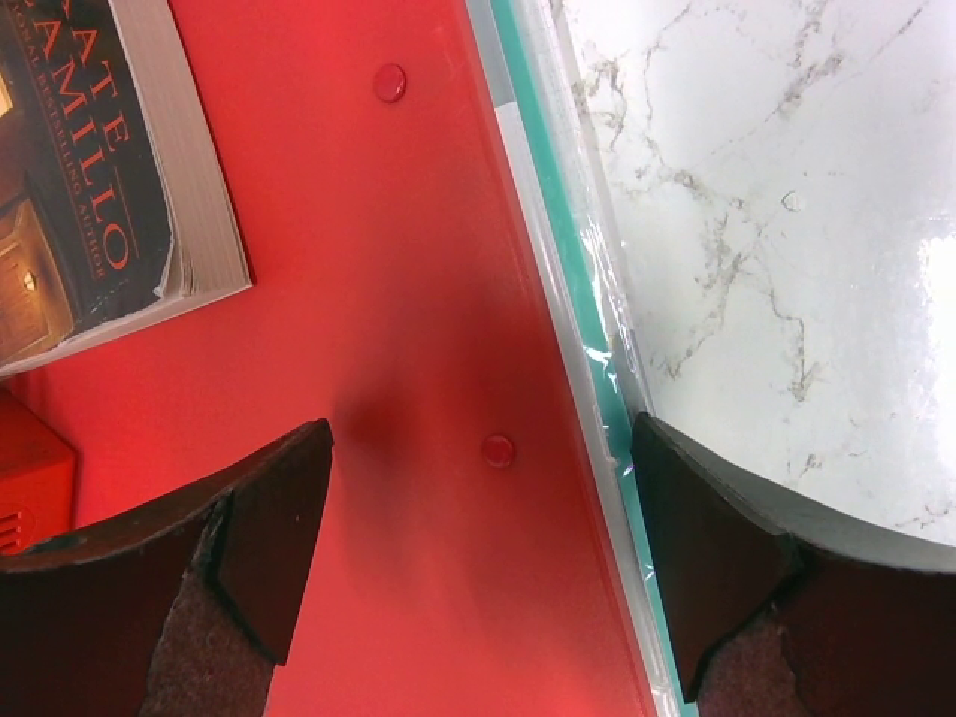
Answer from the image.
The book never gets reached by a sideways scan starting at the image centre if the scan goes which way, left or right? Right
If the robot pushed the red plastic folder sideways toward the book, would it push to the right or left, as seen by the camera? Left
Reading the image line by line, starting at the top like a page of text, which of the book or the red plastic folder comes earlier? The book
